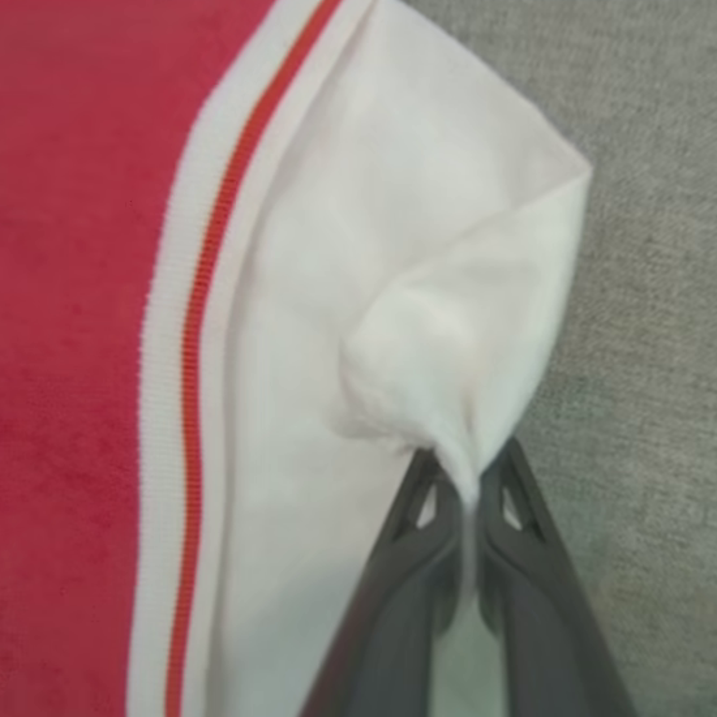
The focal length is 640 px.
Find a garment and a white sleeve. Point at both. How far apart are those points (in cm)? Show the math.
Garment: pixel (94, 215), depth ≈ 11.8 cm
White sleeve: pixel (377, 222), depth ≈ 11.2 cm
Offset in the image plane ≈ 5.4 cm
Depth offset = 11.8 - 11.2 = 0.6 cm
Distance = √(offset in the image plane² + depth offset²) = √(5.4² + 0.6²) = 5.4 cm
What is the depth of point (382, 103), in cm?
11.2
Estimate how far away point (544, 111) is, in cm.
11.6
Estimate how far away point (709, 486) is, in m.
0.112
